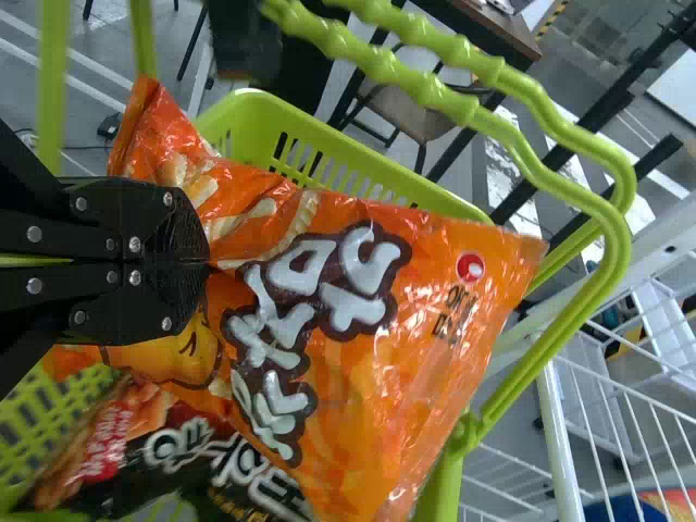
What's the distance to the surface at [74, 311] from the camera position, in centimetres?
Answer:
The depth is 10.9cm.
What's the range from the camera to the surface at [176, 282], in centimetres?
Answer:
It's about 15.2cm away.
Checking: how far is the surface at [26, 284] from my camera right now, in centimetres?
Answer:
Close to 9.3cm.
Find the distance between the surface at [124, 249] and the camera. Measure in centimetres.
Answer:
It's about 12.5cm away.
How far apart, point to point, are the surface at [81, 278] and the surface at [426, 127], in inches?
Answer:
Looks like 67.7in.
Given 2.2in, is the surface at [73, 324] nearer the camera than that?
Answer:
No.
